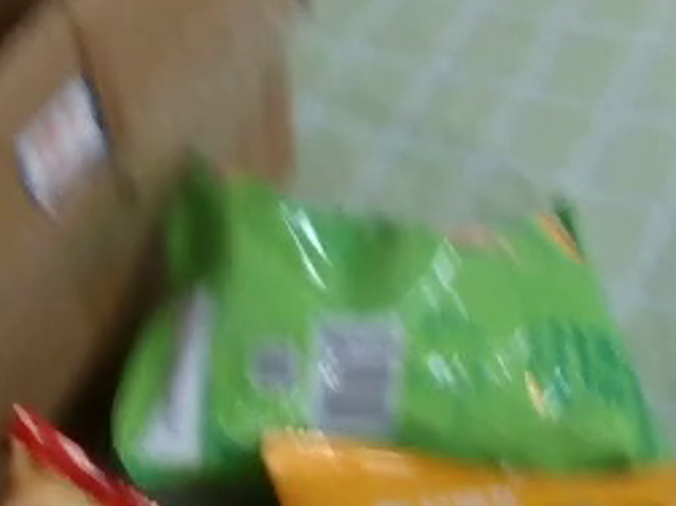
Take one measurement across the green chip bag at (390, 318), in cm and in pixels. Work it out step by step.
Actual span ~ 16.5 cm
Edge pixels: (144, 331), (606, 307)
Span in pixels = sqrt((606 - 144)**2 + (331 - 307)**2) = 463 px
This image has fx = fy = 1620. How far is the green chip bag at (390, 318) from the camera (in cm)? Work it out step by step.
Depth = focal length * actual span / span in pixels = 1620 * 16.5 / 463 = 57.7 cm
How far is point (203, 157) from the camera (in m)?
0.59
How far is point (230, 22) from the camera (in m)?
0.57
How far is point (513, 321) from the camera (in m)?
0.56
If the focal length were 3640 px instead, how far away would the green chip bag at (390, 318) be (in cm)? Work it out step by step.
Depth = focal length * actual span / span in pixels = 3640 * 16.5 / 463 = 129.7 cm
